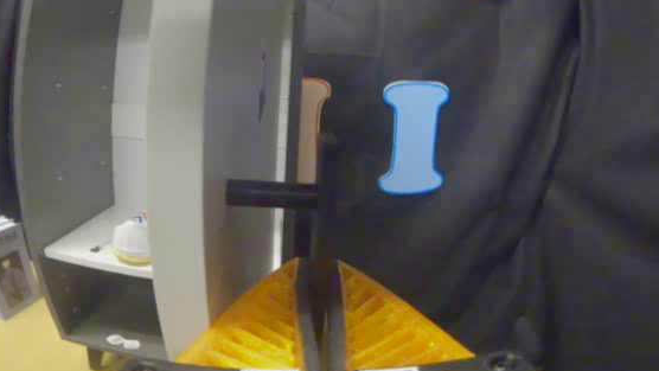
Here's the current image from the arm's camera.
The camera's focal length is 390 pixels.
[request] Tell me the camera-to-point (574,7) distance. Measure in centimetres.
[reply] 73.4
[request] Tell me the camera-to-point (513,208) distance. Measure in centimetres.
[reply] 95.1
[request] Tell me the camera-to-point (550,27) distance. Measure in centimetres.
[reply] 75.6
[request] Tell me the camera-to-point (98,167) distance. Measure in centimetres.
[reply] 64.0
